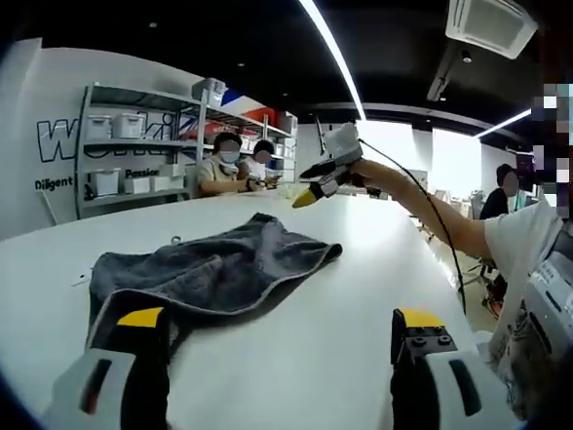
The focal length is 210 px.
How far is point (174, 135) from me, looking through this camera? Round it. about 86 in
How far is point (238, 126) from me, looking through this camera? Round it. about 118 in
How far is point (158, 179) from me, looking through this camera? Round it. about 70 in
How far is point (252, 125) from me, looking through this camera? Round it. about 117 in
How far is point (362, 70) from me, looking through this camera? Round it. about 101 in
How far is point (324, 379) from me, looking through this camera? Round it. about 6 in
